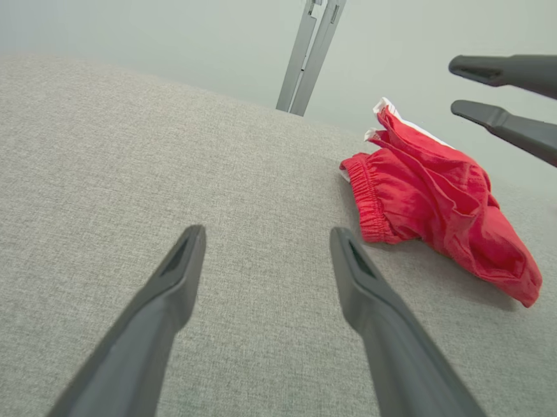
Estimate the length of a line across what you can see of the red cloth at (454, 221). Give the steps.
Real size ≈ 17.2 cm
Edges: (351, 157), (541, 276)
Apparent size = sqrt((541 - 351)^2 + (276 - 157)^2) = 224 px
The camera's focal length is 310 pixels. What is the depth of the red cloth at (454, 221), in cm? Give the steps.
Distance = focal length * real size / apparent size = 310 * 17.2 / 224 = 23.8 cm
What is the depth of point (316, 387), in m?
0.17
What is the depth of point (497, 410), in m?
0.18
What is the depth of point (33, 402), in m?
0.14
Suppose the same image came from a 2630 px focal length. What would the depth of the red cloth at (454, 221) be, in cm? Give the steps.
Distance = focal length * real size / apparent size = 2630 * 17.2 / 224 = 201.9 cm
